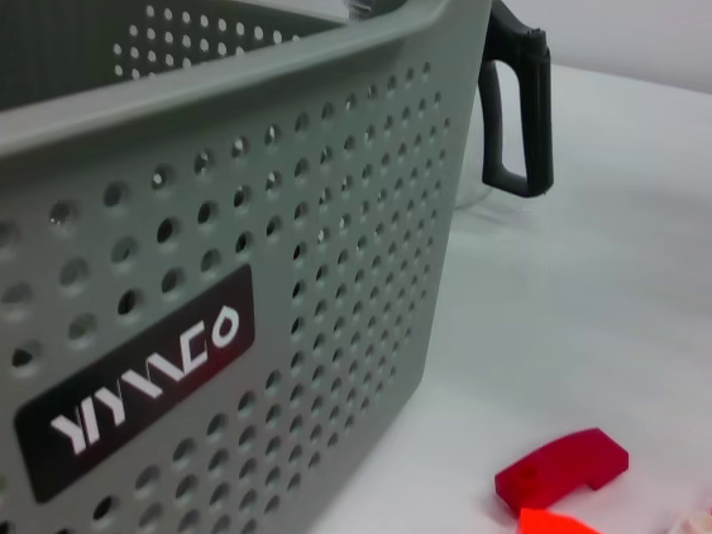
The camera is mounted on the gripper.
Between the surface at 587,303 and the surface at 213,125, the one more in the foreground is the surface at 213,125.
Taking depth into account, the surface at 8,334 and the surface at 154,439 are 4.6 cm apart.
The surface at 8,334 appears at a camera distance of 11.6 cm.
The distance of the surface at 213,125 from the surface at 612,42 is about 73.3 cm.
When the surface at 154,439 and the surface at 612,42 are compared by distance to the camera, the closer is the surface at 154,439.
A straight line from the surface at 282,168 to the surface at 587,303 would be 26.7 cm long.
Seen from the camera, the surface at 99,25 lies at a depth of 36.0 cm.
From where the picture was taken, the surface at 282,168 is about 16.2 cm away.
